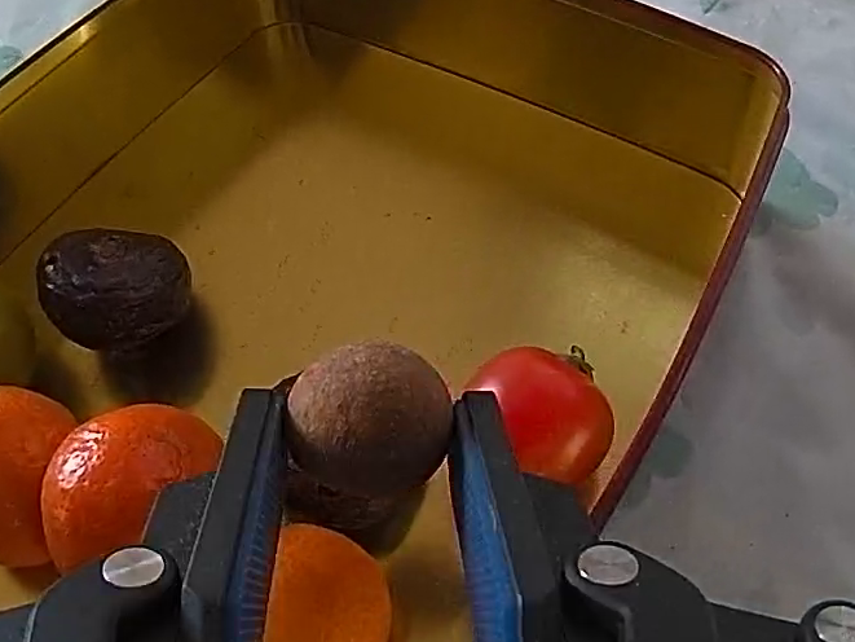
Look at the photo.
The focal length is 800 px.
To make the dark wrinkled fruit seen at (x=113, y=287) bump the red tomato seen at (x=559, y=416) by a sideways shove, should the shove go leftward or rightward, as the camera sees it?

Rightward.

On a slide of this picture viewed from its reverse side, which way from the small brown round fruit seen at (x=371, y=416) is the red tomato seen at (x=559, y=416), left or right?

Left.

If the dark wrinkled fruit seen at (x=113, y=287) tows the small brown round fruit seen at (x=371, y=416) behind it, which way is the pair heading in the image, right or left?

Left.

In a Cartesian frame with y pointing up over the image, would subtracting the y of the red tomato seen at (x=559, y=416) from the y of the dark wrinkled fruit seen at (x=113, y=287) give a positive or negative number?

Positive.

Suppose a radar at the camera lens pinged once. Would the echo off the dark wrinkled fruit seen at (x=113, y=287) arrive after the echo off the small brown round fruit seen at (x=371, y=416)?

Yes.

